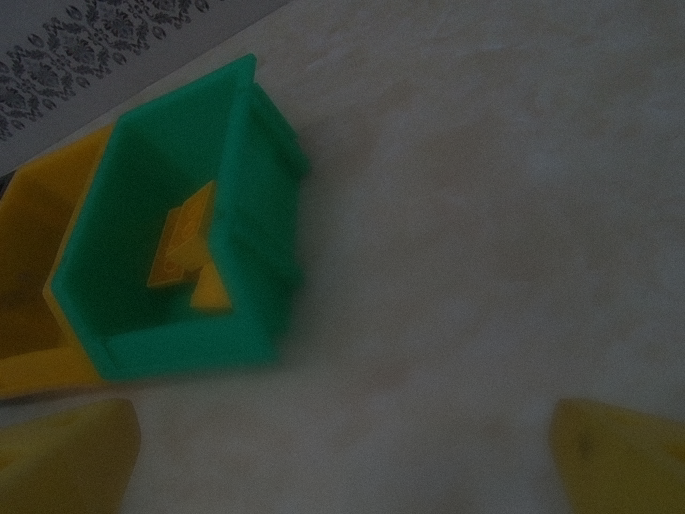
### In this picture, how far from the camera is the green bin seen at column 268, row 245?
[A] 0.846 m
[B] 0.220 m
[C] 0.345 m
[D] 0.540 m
[B]

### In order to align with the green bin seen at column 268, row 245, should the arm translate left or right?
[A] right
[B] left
[B]

